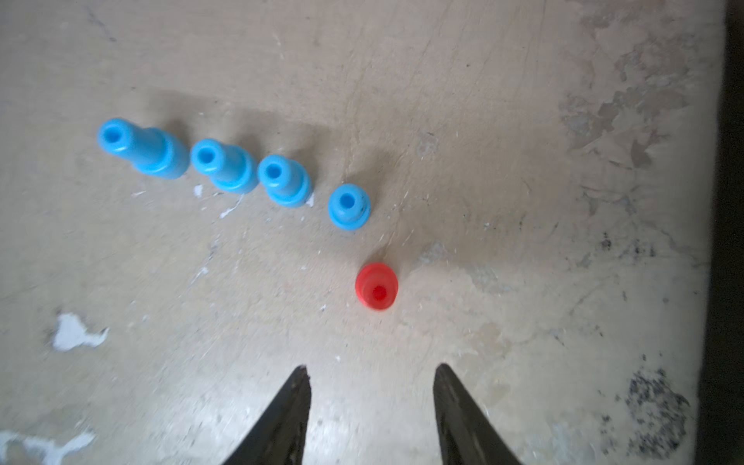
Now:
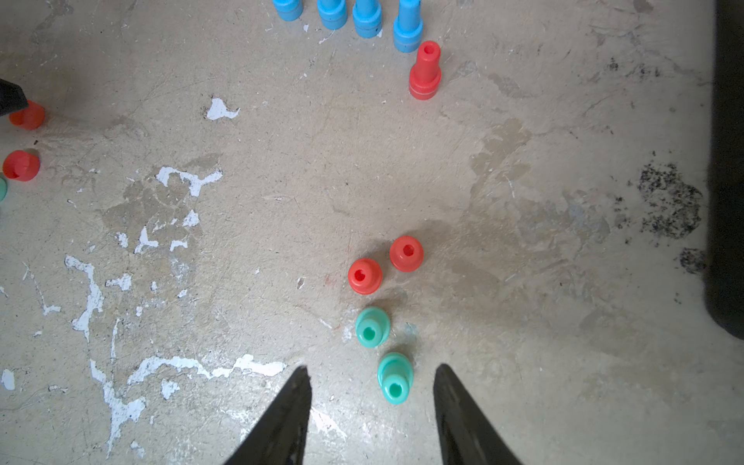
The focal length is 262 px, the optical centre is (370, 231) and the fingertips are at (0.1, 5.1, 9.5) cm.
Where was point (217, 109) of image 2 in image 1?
[70, 333]
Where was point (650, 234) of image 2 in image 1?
[636, 457]
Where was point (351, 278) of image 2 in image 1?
out of view
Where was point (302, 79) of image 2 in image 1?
[201, 277]
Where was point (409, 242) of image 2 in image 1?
out of view
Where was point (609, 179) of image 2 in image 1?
[597, 395]
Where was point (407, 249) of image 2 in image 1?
out of view
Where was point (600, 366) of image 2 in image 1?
out of view
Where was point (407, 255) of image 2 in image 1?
out of view
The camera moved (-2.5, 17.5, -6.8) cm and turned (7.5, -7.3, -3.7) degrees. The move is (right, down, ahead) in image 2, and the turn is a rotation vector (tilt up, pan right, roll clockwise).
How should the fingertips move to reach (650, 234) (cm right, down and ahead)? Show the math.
Same point in image 1: (636, 457)
Lens distortion: small
Corrected for the turn = (636, 457) rotated by (-7.5, 7.3, 3.7) degrees = (746, 600)
Disparity in y = 600 - 234 = 366 px
Pixels from centre = 600 - 231 = 369 px
Depth = (focal length * move down - pixels from centre * move ahead) / disparity = (262 * 17.5 - 369 * (-6.8)) / 366 = (4585 - (-2509.2)) / 366 = 7094.2 / 366 = 19.4 cm
Right of the camera ~ 20.9 cm
Down from the camera ~ 0.2 cm
Offset = (right, down, depth) - fingertips = (20.9, 0.2, 19.4) - (0.1, 5.1, 9.5) = (20.8, -4.9, 9.9) cm
Between the fingers? no
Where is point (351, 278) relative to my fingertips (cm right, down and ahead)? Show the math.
Same point in image 1: out of view, so can't triangulate
Estimated depth ~ 17.8 cm
Right of the camera ~ -1.3 cm
Down from the camera ~ 2.9 cm
Offset = (right, down, depth) - fingertips = (-1.3, 2.9, 17.8) - (0.1, 5.1, 9.5) = (-1.4, -2.2, 8.3) cm
Between the fingers? no
